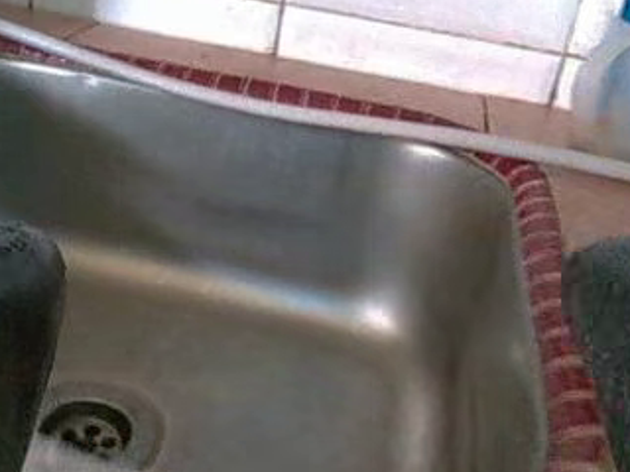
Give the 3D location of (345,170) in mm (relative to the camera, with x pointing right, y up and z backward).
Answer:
(18, 41, -497)

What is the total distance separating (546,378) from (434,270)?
0.200 meters

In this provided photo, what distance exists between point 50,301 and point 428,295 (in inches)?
16.38

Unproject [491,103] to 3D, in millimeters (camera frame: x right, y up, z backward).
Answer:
(115, 88, -538)

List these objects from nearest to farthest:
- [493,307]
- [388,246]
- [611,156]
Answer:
1. [493,307]
2. [611,156]
3. [388,246]

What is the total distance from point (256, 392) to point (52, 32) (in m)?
0.279

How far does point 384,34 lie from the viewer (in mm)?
551

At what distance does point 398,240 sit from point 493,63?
0.145 metres

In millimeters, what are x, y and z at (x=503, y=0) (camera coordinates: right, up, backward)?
(122, 154, -531)

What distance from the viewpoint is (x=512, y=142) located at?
1.502 ft

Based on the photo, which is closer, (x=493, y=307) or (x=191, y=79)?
(x=493, y=307)

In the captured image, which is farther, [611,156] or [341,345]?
[341,345]

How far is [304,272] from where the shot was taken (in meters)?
0.537

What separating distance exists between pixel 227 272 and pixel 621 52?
0.275 meters

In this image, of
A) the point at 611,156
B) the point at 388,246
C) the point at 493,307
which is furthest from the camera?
the point at 388,246

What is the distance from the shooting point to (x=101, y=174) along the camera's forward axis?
1.733ft

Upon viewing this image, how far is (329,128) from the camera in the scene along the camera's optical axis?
487mm

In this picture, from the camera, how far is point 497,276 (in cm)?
40.7

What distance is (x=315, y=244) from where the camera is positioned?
0.527m

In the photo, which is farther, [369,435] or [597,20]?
[597,20]

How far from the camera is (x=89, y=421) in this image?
45.7 cm

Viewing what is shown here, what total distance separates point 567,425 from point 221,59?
35.6cm

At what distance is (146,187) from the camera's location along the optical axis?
1.734ft
